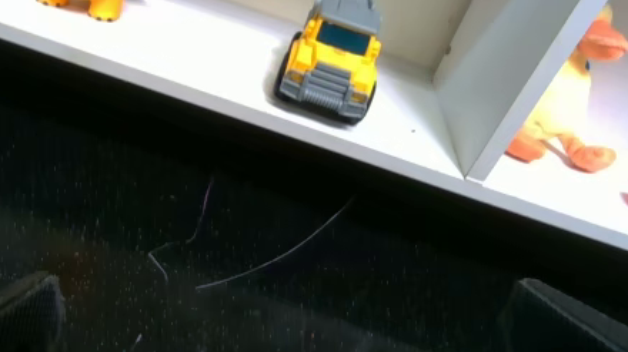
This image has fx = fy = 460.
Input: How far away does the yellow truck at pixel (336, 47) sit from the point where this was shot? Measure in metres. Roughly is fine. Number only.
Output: 0.30
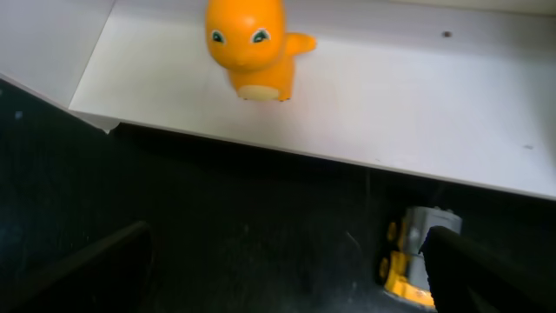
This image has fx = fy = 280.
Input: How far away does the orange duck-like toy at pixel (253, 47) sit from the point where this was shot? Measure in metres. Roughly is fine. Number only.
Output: 0.20
